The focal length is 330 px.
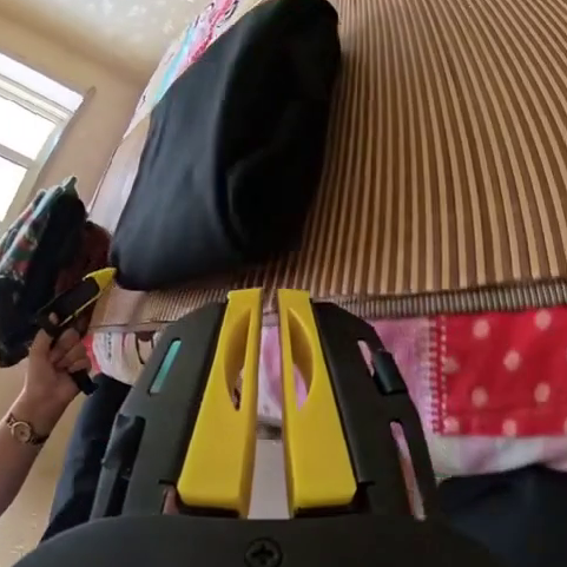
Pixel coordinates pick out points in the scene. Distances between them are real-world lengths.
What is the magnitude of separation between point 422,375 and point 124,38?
2.335 meters

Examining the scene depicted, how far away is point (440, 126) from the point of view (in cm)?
20.0

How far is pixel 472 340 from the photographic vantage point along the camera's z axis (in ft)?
0.487

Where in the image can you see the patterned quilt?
(546, 371)

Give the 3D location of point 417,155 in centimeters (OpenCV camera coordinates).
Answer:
(9.1, -8.6, 20.5)

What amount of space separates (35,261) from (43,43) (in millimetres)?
1983

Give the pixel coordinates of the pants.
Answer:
(228, 147)

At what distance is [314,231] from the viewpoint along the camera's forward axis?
0.809ft

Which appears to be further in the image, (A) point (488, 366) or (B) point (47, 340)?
(B) point (47, 340)

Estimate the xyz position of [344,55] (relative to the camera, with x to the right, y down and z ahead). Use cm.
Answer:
(7.0, -24.7, 31.2)

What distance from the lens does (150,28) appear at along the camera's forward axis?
4.963ft

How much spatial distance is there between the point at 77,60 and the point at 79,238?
186.8cm

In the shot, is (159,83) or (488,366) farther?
(159,83)

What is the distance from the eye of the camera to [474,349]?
147 mm

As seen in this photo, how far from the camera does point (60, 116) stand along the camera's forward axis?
5.630ft

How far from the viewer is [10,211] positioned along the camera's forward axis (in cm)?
147.0

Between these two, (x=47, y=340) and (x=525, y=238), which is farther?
(x=47, y=340)

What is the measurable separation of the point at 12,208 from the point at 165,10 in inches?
55.58

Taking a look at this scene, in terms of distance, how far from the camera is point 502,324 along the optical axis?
14.0 cm
